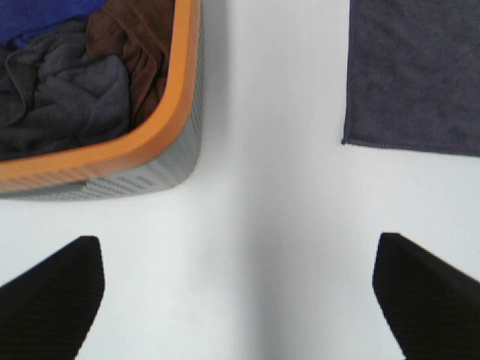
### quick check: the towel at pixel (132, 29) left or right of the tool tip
left

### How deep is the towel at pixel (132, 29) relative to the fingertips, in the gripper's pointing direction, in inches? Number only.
9.8

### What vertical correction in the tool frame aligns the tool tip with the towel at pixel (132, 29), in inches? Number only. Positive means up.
2.6

